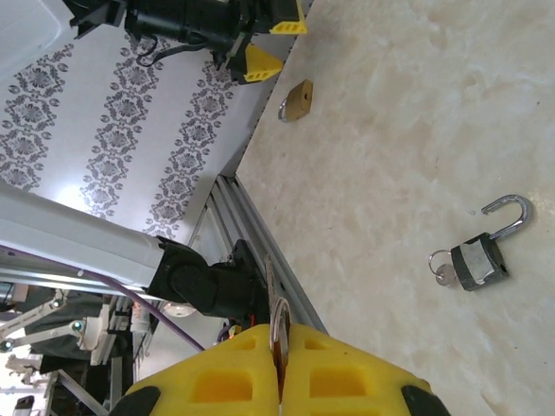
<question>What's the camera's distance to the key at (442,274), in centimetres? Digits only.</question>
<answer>27.4</answer>
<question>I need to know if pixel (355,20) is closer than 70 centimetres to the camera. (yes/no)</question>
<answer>Yes</answer>
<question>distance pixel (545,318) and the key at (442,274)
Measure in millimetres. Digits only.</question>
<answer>69</answer>
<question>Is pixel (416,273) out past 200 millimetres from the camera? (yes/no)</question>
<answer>Yes</answer>
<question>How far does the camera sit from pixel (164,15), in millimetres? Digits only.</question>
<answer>399</answer>
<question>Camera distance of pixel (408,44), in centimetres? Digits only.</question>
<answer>36.9</answer>
